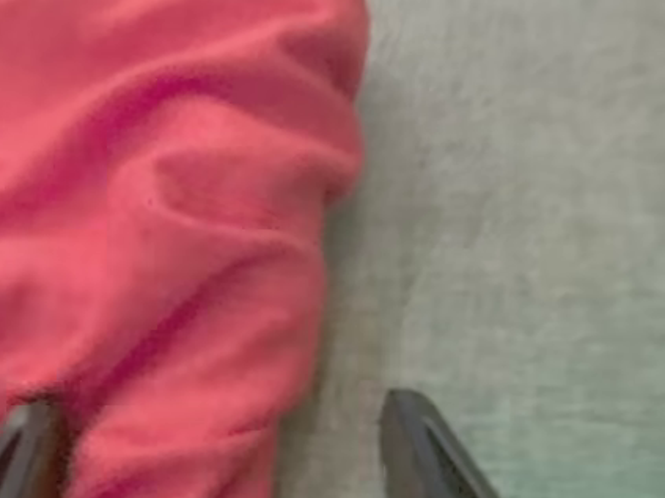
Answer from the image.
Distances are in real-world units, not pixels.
Question: What's the straight distance from the spot at [258, 440] over to the spot at [286, 313]? Reply in plain English.
Answer: The distance is about 0.017 meters.

Question: Less than 0.07 meters between the lens and the spot at [244, 74]?
Answer: Nope.

Question: How much more remote from the camera is the spot at [464, 190] than the spot at [299, 489]? Reply in plain English.
Answer: Close to 0.030 meters.

Question: What depth does the camera see the spot at [258, 440] at? Reply in plain English.
Answer: 0.091 meters from the camera.

Question: What's the depth of the spot at [175, 32] in this frame? Reply in plain English.
Answer: Looks like 0.117 meters.

Question: Give me the direct distance from the spot at [464, 190] to the spot at [299, 489]. Reply in plain English.
Answer: My estimate is 0.056 meters.

Question: Tell me the distance between the spot at [244, 74] and the spot at [384, 479]. Reply in plain English.
Answer: ~0.057 meters

Question: If I'm looking through this camera, how far away is the spot at [384, 479]? Reply in plain English.
Answer: 0.096 meters.

